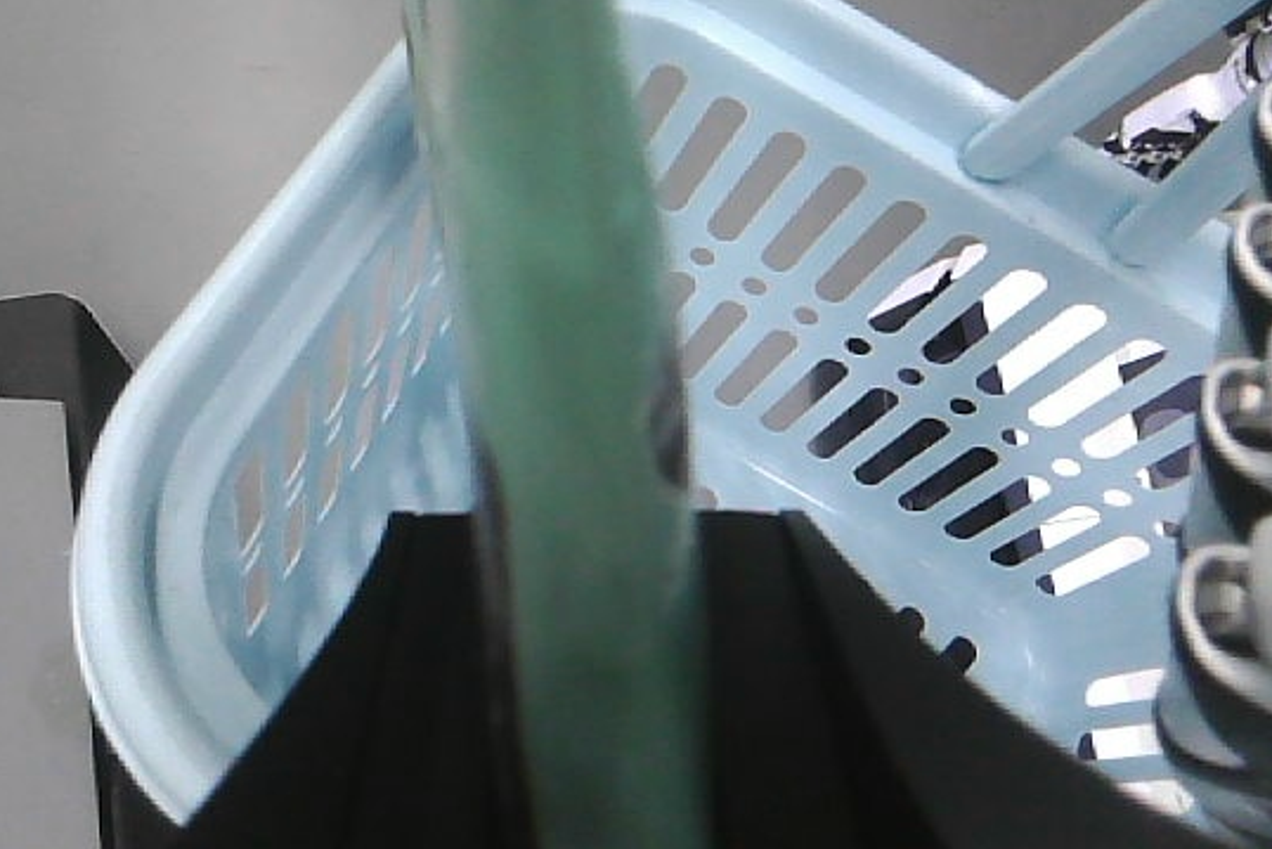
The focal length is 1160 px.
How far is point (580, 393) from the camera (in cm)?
7.5
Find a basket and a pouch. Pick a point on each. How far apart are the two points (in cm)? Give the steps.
Basket: pixel (140, 535), depth ≈ 19.1 cm
Pouch: pixel (547, 228), depth ≈ 7.3 cm
Offset in the image plane ≈ 8.4 cm
Depth offset = 19.1 - 7.3 = 11.8 cm
Straight-line distance = √(offset in the image plane² + depth offset²) = √(8.4² + 11.8²) = 14.5 cm
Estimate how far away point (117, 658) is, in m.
0.178
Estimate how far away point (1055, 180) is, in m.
0.268
